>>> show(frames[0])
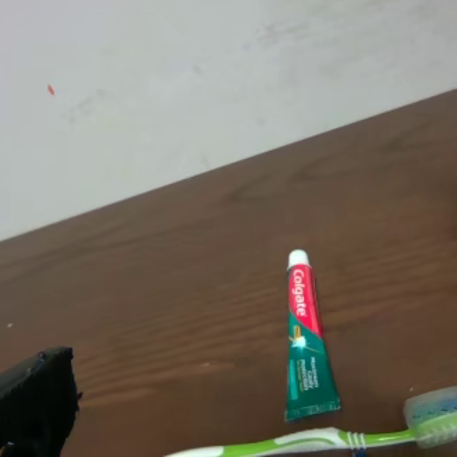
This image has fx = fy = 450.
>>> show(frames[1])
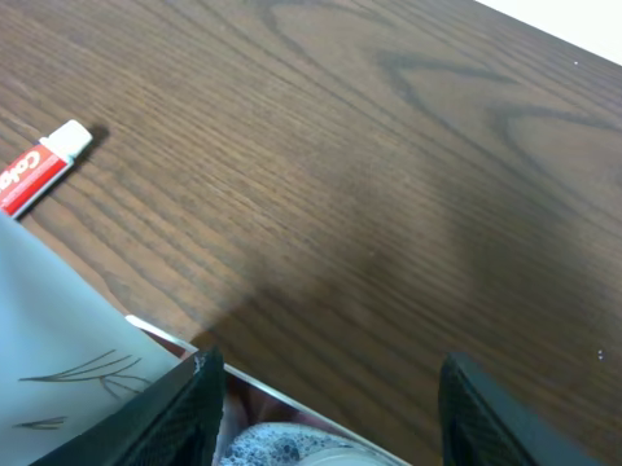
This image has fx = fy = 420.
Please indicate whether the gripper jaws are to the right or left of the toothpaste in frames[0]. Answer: Left
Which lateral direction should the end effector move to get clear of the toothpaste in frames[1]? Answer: Right
